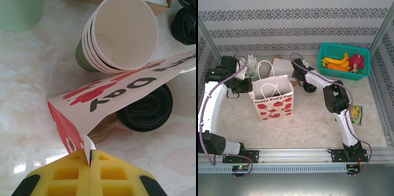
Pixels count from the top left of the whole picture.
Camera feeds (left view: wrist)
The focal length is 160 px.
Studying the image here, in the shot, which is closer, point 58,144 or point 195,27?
point 58,144

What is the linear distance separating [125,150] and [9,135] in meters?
0.216

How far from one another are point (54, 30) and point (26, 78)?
0.109 m

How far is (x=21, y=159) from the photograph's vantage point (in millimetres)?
305

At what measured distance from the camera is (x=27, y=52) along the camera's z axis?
0.297 meters

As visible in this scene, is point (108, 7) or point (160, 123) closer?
point (108, 7)

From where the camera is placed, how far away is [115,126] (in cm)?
32.0

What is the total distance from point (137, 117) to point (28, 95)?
206 mm

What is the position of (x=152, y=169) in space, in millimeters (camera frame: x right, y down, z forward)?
(67, 89, 202)

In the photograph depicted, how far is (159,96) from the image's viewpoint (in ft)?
0.921

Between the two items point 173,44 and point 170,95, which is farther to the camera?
point 173,44

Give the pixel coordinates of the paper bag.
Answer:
(124, 91)

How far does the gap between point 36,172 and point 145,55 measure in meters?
0.199

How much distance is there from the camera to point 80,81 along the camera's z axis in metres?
0.335

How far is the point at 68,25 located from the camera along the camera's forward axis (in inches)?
12.58

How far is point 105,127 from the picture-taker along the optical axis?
0.318m

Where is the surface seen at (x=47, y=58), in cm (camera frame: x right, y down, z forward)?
(-9.9, -7.7, 31.0)

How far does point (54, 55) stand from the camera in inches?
12.37
